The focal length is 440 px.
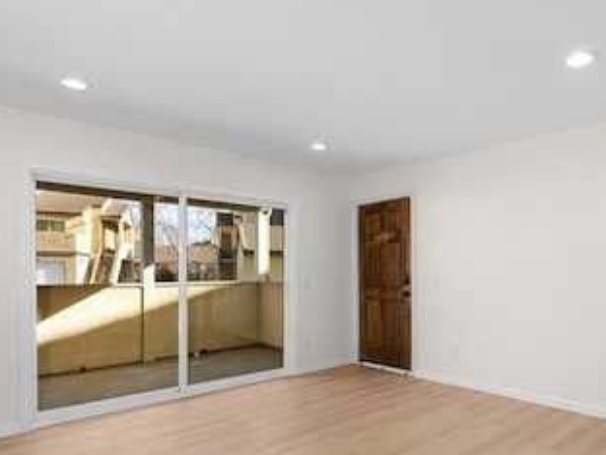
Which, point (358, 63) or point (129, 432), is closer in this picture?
point (358, 63)

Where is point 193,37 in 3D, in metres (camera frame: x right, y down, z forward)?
(-0.51, -0.96, 2.52)

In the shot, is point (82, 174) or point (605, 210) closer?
point (605, 210)

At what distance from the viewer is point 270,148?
15.2 feet

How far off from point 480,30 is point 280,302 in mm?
4282

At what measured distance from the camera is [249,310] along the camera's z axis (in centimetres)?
654

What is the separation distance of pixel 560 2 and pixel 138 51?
219cm

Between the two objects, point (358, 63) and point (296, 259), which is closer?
point (358, 63)

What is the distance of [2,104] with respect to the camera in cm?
377

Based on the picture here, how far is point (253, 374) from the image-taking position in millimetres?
4916

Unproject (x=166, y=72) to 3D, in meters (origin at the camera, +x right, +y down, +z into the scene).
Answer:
(-0.77, -0.91, 2.97)

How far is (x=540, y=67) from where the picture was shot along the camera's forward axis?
2491 millimetres

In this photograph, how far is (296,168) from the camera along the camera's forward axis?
5.38 meters

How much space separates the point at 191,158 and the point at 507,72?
3.08 meters

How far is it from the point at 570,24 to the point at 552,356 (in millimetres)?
2714

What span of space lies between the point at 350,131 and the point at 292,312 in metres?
2.32

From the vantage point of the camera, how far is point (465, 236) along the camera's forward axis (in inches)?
170

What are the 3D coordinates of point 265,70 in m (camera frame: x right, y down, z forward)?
(-0.17, -0.92, 2.84)

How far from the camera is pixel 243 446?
3023 mm

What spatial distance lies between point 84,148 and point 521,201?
12.5 ft

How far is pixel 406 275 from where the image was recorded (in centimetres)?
496

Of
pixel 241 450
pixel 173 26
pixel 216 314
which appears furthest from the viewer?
pixel 216 314

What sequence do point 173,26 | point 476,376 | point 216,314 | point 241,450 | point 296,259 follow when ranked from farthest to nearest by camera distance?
point 216,314 > point 296,259 > point 476,376 > point 241,450 > point 173,26
